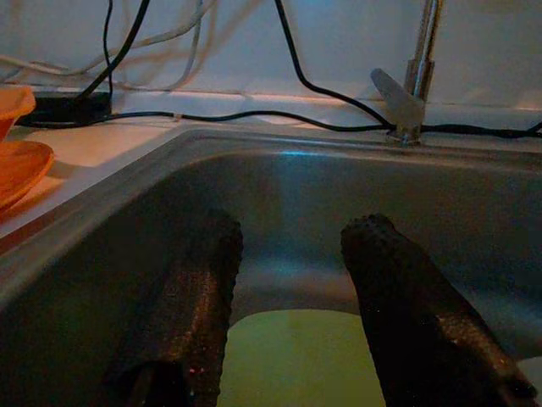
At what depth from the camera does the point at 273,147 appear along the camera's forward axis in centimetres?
38.0

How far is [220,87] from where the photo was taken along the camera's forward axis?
1.513ft

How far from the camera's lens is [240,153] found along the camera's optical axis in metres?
0.37

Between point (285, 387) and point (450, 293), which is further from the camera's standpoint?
point (285, 387)

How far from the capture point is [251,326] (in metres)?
0.34

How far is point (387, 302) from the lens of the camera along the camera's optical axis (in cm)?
7.4

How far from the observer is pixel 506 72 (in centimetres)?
38.9

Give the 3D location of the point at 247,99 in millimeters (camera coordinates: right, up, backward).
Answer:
(-32, 134, -455)

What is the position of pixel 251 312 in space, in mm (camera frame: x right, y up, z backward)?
(-22, -122, -369)

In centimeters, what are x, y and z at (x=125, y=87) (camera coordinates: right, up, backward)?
(-20.6, 15.8, -47.8)

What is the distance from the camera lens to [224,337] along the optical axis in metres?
0.07

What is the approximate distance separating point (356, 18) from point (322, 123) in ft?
0.41

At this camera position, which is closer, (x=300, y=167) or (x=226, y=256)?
(x=226, y=256)

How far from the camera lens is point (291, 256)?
1.354 ft

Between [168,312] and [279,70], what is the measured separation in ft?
1.37

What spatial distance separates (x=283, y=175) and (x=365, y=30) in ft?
0.63

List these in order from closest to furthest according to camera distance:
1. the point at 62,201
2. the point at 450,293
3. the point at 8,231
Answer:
the point at 450,293
the point at 8,231
the point at 62,201

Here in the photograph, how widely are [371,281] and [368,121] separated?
14.67 inches

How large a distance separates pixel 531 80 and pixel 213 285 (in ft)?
1.54

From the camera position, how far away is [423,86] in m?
0.36

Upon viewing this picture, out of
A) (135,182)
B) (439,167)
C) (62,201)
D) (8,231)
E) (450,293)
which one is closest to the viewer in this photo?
(450,293)

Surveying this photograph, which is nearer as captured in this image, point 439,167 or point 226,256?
point 226,256

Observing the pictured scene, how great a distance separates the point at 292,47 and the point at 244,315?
0.29m
